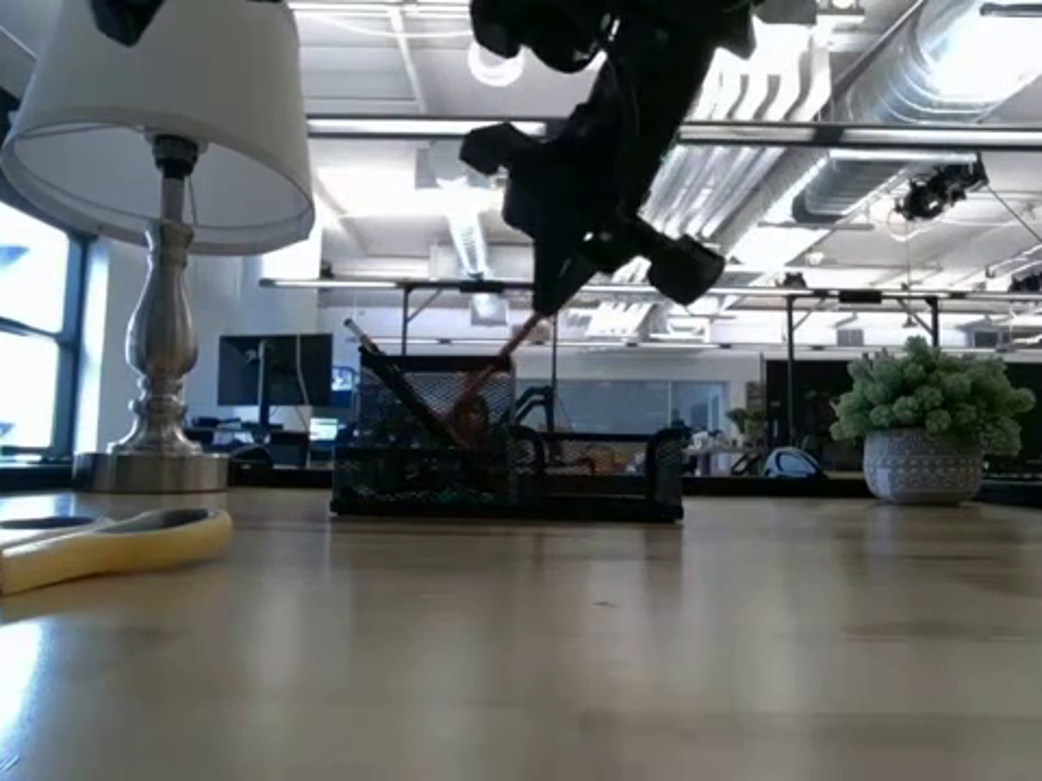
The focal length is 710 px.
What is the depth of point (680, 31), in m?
0.364
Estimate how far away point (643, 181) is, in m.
0.420
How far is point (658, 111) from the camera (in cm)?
38.9
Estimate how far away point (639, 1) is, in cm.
37.2
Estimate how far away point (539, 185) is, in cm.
38.2
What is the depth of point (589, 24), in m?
0.384
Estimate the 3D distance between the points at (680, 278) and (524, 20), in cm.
16.6
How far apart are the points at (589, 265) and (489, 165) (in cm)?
8.9
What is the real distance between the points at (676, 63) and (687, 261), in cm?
10.6
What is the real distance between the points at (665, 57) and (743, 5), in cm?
4.5
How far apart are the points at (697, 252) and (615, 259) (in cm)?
5.1
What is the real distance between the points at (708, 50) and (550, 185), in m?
0.108
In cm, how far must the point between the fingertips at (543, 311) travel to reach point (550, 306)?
1.3
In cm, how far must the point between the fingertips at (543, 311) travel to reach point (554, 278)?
2.6
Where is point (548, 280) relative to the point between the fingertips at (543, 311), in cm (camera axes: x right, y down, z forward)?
0.2, -1.8, -2.2
